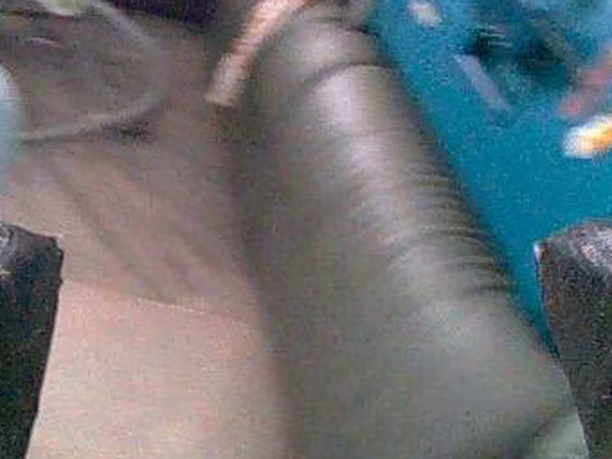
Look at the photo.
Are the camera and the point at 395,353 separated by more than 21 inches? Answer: Yes.
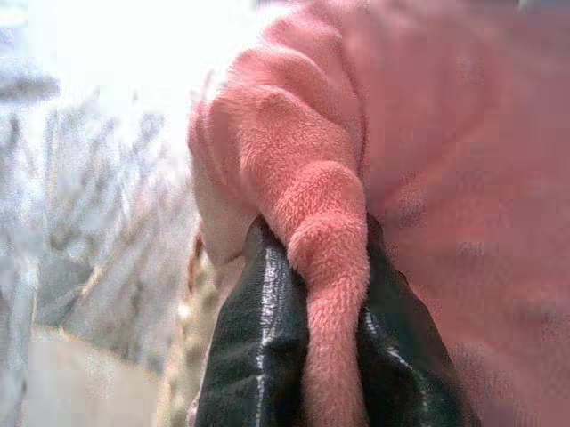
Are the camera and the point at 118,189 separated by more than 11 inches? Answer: Yes.
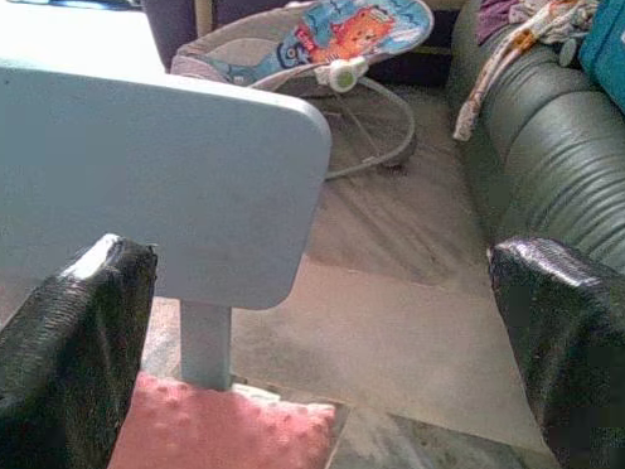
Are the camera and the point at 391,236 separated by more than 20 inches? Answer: Yes.
